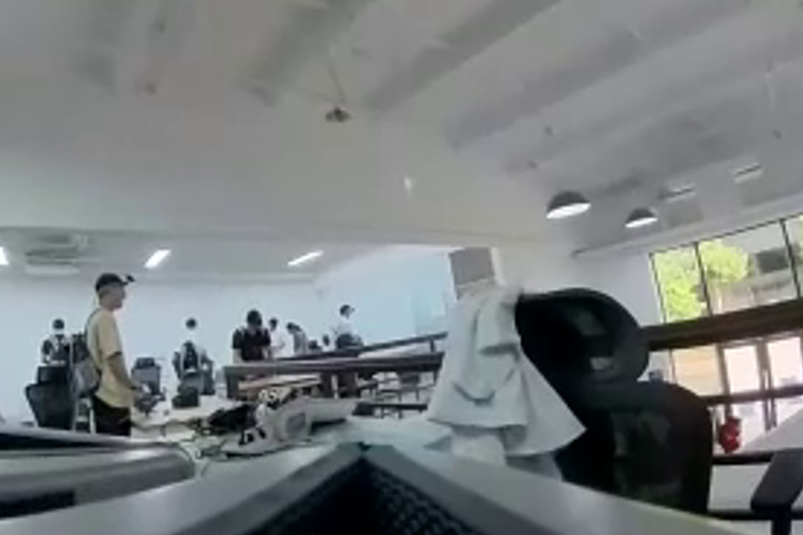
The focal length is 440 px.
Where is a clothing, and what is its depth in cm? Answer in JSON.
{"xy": [507, 370], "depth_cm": 65.4}
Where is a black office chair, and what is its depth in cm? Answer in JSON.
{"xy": [638, 408], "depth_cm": 57.1}
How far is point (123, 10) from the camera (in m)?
3.074
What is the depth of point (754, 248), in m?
5.945
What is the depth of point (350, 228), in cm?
537.2
